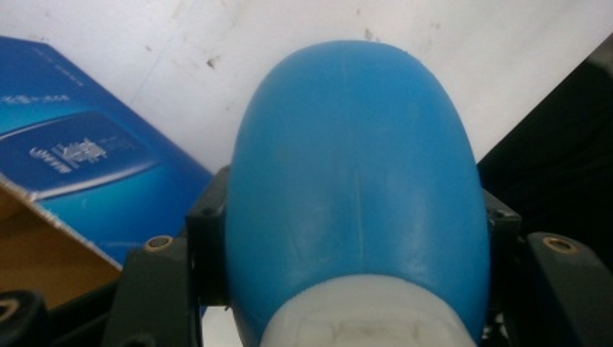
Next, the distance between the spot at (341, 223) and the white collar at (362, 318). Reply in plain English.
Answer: The white collar at (362, 318) lies at a distance from the spot at (341, 223) of about 0.019 m.
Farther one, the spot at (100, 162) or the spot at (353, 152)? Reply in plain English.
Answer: Measured from the camera, the farther of the spot at (100, 162) and the spot at (353, 152) is the spot at (100, 162).
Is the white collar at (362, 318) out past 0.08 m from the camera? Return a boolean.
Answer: false
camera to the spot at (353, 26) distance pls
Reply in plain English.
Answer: From the lens, the spot at (353, 26) is about 0.276 m away.
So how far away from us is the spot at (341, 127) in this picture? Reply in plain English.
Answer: The estimated depth of the spot at (341, 127) from the camera is 0.073 m.
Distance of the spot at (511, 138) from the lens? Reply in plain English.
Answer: The distance from the camera to the spot at (511, 138) is 0.396 m.
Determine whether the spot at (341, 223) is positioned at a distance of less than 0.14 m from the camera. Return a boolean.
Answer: true
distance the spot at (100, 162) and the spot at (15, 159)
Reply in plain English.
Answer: In the real scene, the spot at (100, 162) and the spot at (15, 159) are separated by 0.049 m, point to point.
